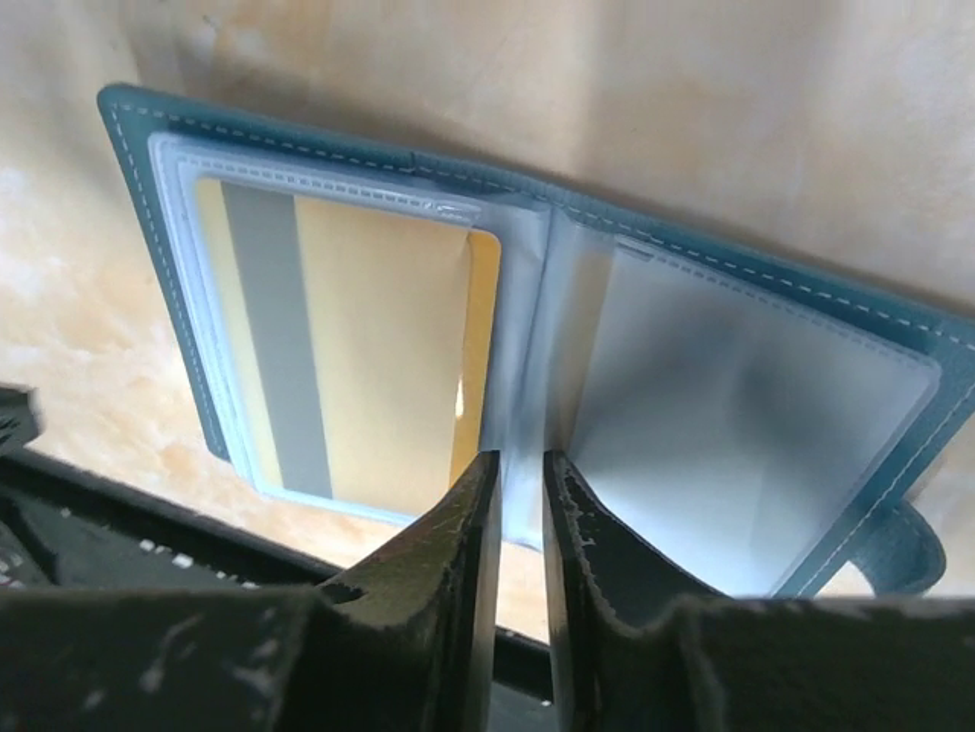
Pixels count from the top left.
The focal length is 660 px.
The side of the gripper that the wallet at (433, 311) is on is the left.
